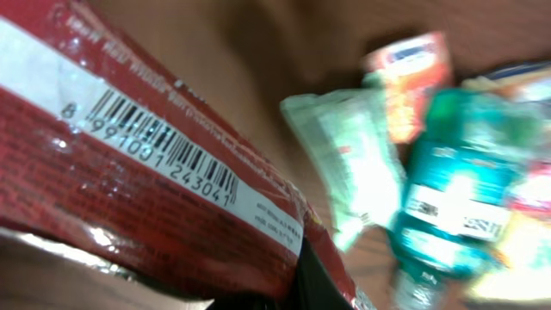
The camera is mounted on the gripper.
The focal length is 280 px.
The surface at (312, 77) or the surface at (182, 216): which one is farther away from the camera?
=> the surface at (312, 77)
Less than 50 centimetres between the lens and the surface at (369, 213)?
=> yes
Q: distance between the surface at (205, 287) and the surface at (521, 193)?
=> 23.2 centimetres
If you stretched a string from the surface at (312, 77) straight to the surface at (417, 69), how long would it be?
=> 7.6 centimetres
